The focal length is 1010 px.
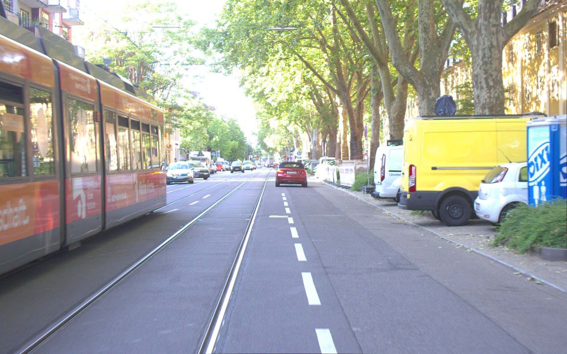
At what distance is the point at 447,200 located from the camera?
2318 centimetres

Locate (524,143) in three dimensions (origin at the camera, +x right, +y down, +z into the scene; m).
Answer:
(5.54, -0.68, 23.05)

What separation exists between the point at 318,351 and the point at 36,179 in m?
5.27

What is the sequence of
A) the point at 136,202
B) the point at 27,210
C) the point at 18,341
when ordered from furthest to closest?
the point at 136,202
the point at 27,210
the point at 18,341

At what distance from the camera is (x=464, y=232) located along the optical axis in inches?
833

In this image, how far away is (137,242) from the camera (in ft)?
61.8

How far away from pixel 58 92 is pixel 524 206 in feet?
26.9

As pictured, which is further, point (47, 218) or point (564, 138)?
point (564, 138)

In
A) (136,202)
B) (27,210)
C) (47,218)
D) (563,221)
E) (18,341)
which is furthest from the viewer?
(136,202)

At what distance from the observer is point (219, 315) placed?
33.1 ft

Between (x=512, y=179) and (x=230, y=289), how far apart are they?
400 inches

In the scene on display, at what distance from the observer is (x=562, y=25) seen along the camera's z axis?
61.2 metres

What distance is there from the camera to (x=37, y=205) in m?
12.3

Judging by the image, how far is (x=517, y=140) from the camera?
2305 cm

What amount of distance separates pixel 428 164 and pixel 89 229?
392 inches

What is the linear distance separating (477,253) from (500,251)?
1.42ft

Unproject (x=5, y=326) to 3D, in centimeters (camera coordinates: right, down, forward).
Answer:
(-261, 144, 958)

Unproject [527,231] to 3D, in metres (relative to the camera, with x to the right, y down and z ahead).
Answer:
(4.06, 0.94, 16.69)

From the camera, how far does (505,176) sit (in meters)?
21.0

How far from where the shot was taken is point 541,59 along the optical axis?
66.1 meters

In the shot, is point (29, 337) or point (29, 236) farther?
point (29, 236)

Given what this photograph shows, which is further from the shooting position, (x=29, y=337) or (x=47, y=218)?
(x=47, y=218)

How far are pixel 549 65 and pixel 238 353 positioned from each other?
59442 mm
